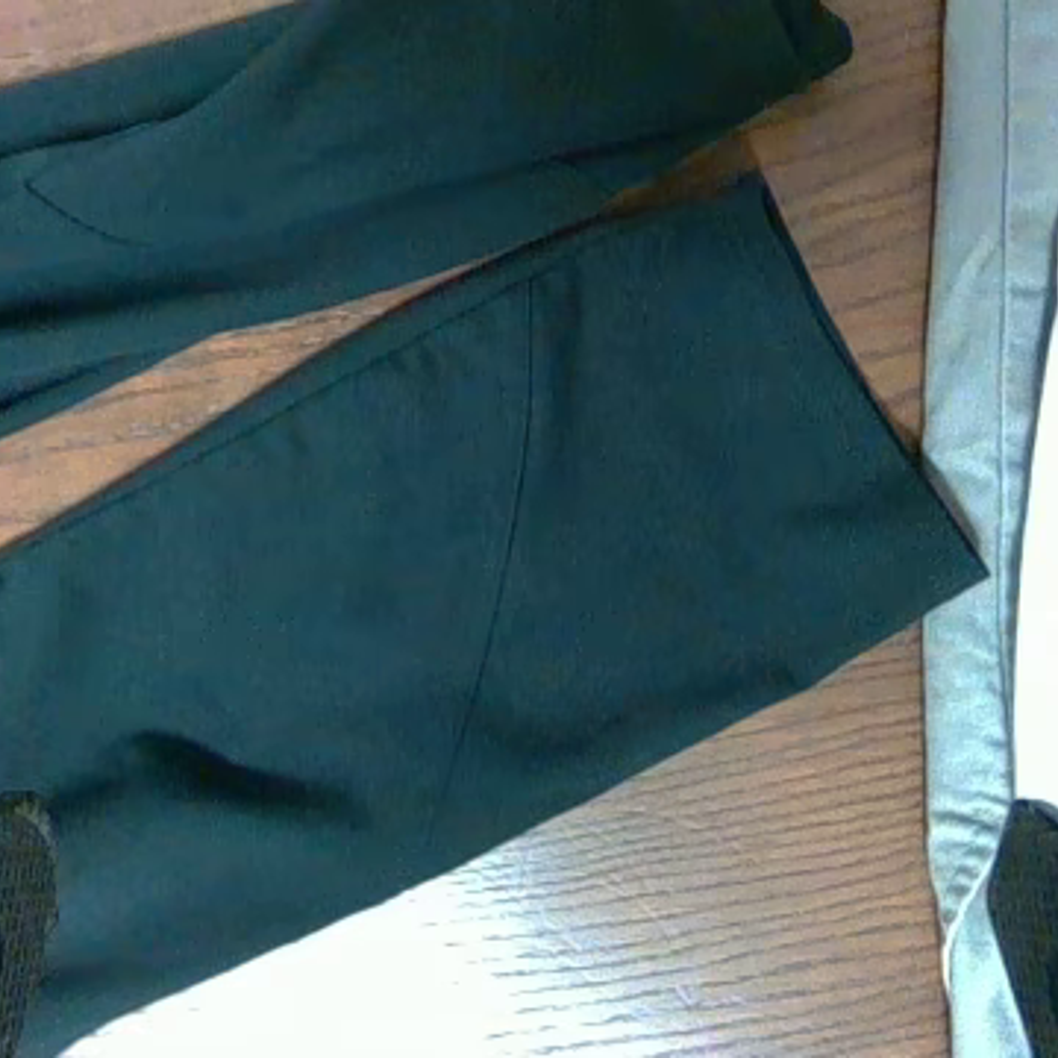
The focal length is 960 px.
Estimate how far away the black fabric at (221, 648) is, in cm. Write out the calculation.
Physical span ~ 13.2 cm
Edges: (138, 474), (348, 911)
Apparent span = sqrt((348 - 138)**2 + (911 - 474)**2) = 485 px
Depth = focal length * physical span / apparent span = 960 * 13.2 / 485 = 26.1 cm
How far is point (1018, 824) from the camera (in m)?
0.093
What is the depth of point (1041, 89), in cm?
23.5
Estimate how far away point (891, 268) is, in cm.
24.6
